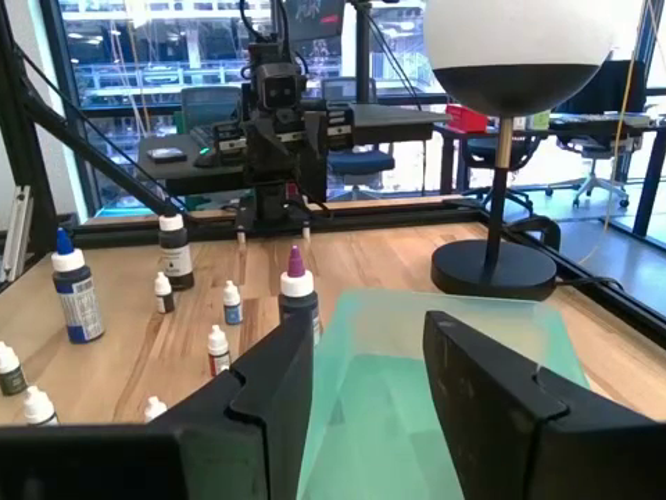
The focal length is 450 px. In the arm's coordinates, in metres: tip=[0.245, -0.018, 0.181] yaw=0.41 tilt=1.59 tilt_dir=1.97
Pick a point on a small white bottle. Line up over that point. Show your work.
Small white bottle: at (40, 415)
Spot straight below the gripper: below the image
Offset right in the image: about -0.228 m
Offset up in the image: about 0.173 m
Image right, in the arm's axes = (cos(yaw), sin(yaw)) = (cos(0.41), sin(0.41)) = (0.917, 0.399)
Image up, in the arm's axes = (-sin(yaw), cos(yaw)) = (-0.399, 0.917)
Move = offset right * image right + offset up * image up = -0.228 * (0.917, 0.399) + 0.173 * (-0.399, 0.917) = (-0.278, 0.068) m
Target = tip + move = (0.245, -0.018) + (-0.278, 0.068) = (-0.033, 0.050) m
Length of the move = sqrt((-0.278)^2 + 0.068^2) = 0.286 m
Already lined up (within 0.02 m)? 0.286 >= 0.02, so no
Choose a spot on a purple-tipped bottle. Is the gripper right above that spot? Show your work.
Purple-tipped bottle: at (297, 299)
Spot straight below the gripper: below the image
Offset right in the image: about -0.040 m
Offset up in the image: about 0.239 m
Image right, in the arm's axes = (cos(yaw), sin(yaw)) = (cos(0.41), sin(0.41)) = (0.917, 0.399)
Image up, in the arm's axes = (-sin(yaw), cos(yaw)) = (-0.399, 0.917)
Move = offset right * image right + offset up * image up = -0.040 * (0.917, 0.399) + 0.239 * (-0.399, 0.917) = (-0.132, 0.203) m
Target = tip + move = (0.245, -0.018) + (-0.132, 0.203) = (0.113, 0.185) m
Length of the move = sqrt((-0.132)^2 + 0.203^2) = 0.242 m
Lined up (within 0.02 m)? 0.242 >= 0.02, so no
